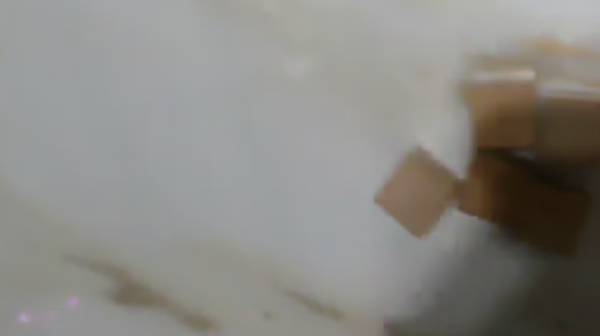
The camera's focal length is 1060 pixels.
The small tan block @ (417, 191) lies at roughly 12.8 in from the camera.
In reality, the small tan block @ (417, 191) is 0.8 in wide.
